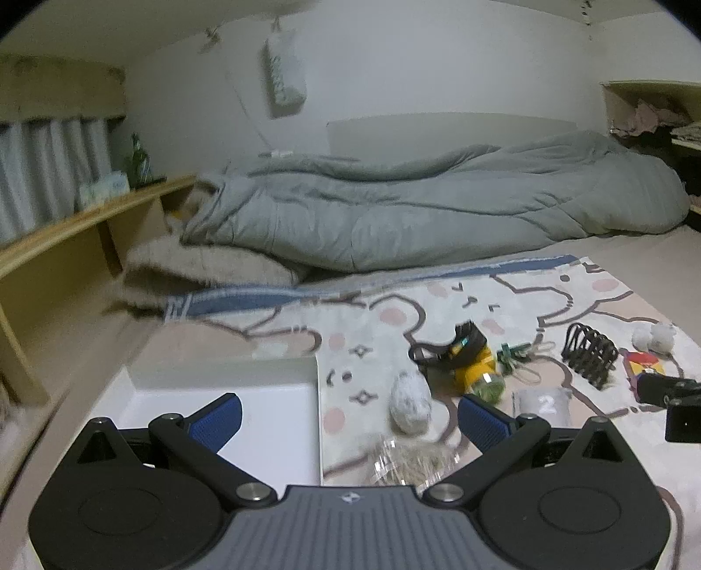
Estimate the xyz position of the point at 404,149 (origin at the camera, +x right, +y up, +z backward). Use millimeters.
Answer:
(212, 675, -1154)

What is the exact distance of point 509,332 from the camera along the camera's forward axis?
1.590ft

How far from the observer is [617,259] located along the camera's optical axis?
2.141 feet

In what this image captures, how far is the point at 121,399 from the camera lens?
1.337 feet

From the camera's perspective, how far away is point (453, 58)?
0.971 m

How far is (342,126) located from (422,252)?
2.350 ft

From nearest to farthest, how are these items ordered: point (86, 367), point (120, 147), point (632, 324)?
point (632, 324), point (86, 367), point (120, 147)

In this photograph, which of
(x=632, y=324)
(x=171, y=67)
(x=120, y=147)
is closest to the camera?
(x=632, y=324)

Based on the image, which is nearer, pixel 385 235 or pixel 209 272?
pixel 209 272

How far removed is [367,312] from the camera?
1.916 feet

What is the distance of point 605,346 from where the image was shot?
338 mm

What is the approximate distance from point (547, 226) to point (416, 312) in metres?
0.552

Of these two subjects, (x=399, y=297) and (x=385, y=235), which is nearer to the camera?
(x=399, y=297)

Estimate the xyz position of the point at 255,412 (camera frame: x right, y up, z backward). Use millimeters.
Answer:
(-127, -123, -416)

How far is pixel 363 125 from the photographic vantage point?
1119mm

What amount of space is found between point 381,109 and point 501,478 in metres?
1.351

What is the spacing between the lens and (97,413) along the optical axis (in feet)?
1.132

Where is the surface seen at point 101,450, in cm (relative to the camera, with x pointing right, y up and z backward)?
(-7.5, -3.9, -7.2)

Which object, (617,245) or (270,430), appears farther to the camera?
(617,245)

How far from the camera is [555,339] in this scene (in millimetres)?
445

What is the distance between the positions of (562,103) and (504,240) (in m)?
1.033

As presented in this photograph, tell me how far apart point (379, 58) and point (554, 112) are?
2.730 feet

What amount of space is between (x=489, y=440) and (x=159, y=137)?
5.041 ft
